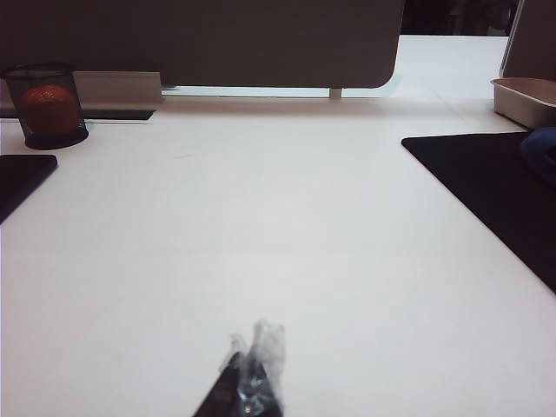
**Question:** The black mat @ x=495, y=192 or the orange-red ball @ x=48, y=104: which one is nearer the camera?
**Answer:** The black mat

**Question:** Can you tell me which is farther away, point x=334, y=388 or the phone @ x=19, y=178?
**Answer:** The phone @ x=19, y=178

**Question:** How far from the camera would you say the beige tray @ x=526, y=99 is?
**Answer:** 60.7cm

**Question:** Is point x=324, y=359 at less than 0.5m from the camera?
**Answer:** Yes

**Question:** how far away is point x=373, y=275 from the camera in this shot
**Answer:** 33.1cm

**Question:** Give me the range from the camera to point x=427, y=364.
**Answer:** 26.0cm

